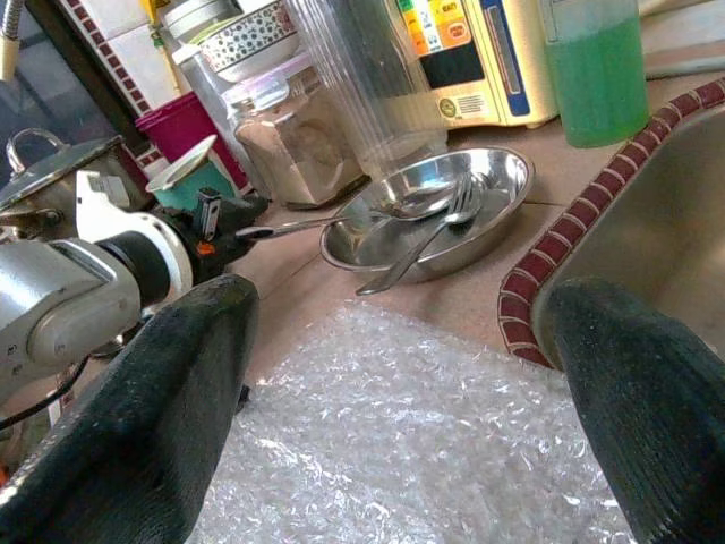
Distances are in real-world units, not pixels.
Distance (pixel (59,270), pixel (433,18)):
34.0 centimeters
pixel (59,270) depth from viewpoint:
22.0 centimeters
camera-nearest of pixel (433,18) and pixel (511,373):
pixel (511,373)
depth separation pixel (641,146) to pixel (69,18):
36.2 centimeters
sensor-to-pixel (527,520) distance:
13.7 centimeters
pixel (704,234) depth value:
37.0 centimeters
